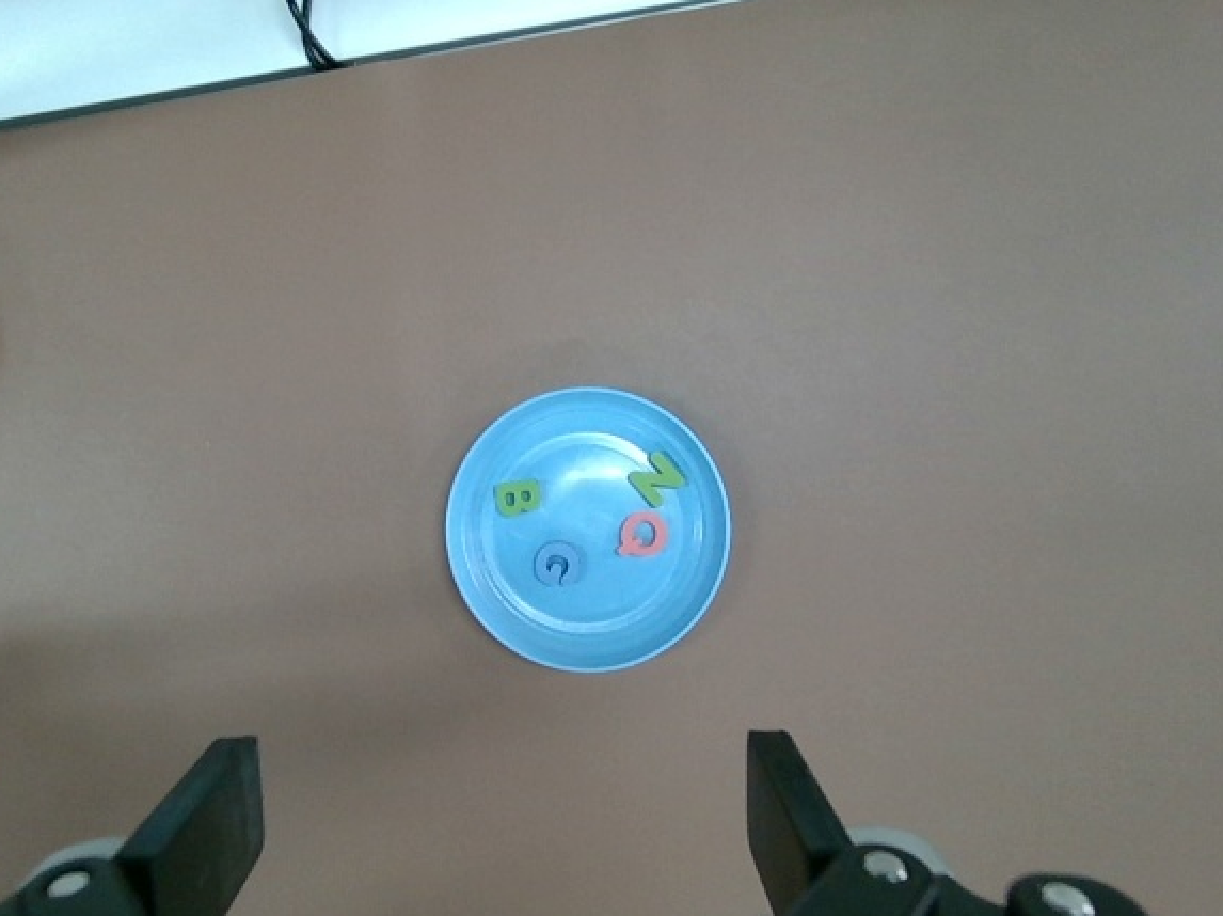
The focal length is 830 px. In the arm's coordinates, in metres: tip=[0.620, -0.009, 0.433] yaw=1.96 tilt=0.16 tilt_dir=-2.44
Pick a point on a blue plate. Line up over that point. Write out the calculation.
Blue plate: pixel (588, 502)
Going straight down, the gripper lands at: (569, 553)
Gap right in the image ~ 0.015 m
Gap up in the image ~ 0.036 m
Image right, in the arm's axes = (cos(yaw), sin(yaw)) = (cos(1.96), sin(1.96)) = (-0.379, 0.925)
Image up, in the arm's axes = (-sin(yaw), cos(yaw)) = (-0.925, -0.379)
Move = gap right * image right + gap up * image up = 0.015 * (-0.379, 0.925) + 0.036 * (-0.925, -0.379) = (-0.039, 0.000) m
Goal = tip + move = (0.620, -0.009) + (-0.039, 0.000) = (0.581, -0.009) m
Distance to move = sqrt((-0.039)**2 + 0.000**2) = 0.039 m
Already lined up (within 0.02 m)? 0.039 >= 0.02, so no
